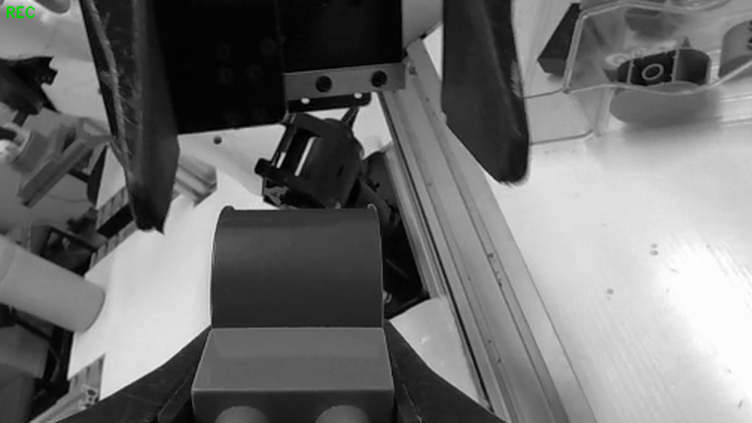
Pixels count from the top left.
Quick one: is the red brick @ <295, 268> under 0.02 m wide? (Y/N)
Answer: N.
